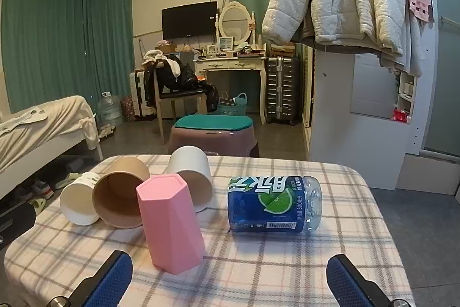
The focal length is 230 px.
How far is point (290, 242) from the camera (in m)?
0.277
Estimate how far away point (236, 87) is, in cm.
245.8
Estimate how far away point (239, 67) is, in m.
2.123
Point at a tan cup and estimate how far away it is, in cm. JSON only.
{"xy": [113, 197], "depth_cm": 33.4}
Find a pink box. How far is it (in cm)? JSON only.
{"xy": [174, 240], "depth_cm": 22.3}
